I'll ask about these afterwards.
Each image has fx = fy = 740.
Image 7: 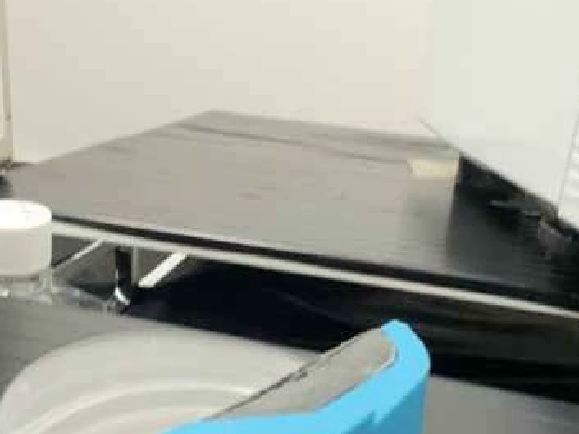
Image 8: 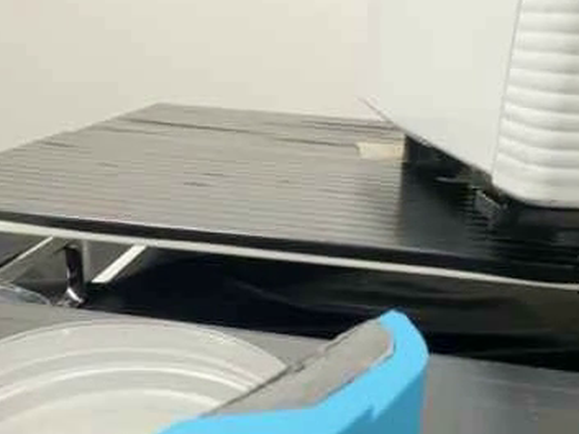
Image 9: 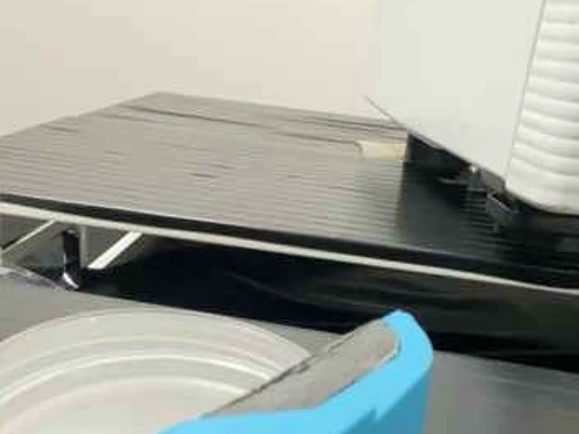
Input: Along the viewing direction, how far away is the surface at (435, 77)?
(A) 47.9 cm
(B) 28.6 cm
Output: (A) 47.9 cm
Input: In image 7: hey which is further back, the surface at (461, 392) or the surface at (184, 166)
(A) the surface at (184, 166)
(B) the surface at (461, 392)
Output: (A) the surface at (184, 166)
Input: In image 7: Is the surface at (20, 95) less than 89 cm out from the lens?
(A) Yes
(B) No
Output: (B) No
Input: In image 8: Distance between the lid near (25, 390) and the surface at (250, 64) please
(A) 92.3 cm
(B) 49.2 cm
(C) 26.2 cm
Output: (A) 92.3 cm
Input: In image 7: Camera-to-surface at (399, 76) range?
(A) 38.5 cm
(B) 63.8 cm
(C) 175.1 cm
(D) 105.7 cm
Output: (D) 105.7 cm
